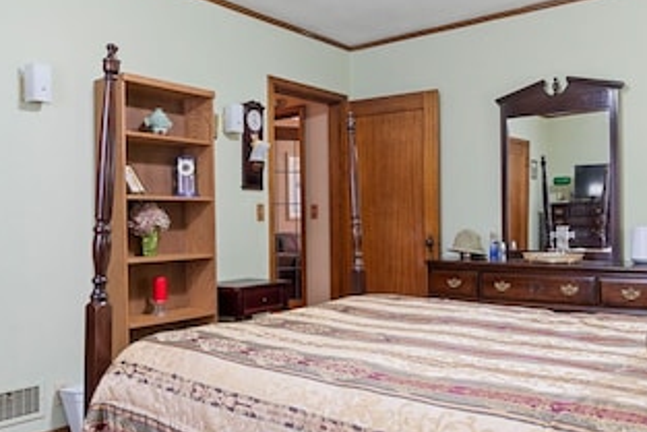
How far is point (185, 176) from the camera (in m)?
3.955
